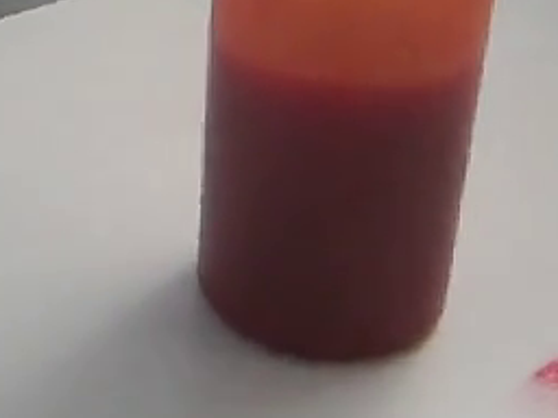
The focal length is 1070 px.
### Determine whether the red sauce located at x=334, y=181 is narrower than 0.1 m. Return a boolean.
true

